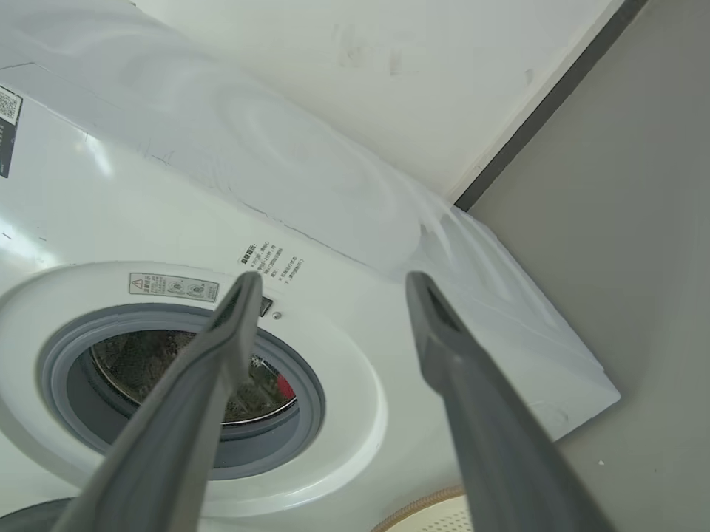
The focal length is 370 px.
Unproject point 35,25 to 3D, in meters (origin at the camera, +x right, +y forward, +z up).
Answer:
(-0.290, 0.297, 0.220)

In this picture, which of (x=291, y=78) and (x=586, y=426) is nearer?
(x=586, y=426)

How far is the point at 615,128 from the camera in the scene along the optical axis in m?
0.703

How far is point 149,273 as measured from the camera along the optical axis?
0.327 m

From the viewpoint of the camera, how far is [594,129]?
74.7cm

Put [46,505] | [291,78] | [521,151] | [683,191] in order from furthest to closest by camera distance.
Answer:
1. [521,151]
2. [291,78]
3. [683,191]
4. [46,505]

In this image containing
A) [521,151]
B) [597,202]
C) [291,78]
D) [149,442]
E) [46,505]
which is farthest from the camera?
[521,151]

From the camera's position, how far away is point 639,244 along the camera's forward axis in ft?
1.892

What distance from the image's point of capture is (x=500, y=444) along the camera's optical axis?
6.6 centimetres

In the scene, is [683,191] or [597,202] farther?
[597,202]

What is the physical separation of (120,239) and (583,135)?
85.4 centimetres

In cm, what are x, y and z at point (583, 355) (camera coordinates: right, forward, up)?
(32.2, 53.0, -12.5)

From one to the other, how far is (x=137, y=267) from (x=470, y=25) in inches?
31.23

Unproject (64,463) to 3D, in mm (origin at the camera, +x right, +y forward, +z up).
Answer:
(-420, 488, -288)

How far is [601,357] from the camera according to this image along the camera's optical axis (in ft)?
1.812

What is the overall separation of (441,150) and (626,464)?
2.298ft

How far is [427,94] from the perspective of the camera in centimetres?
82.9

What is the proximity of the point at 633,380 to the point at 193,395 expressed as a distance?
60.5 centimetres

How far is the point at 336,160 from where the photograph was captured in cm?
55.5

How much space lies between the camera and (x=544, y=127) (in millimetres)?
879

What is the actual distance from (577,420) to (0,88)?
0.682 metres

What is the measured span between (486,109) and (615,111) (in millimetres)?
250

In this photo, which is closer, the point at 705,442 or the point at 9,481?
the point at 705,442
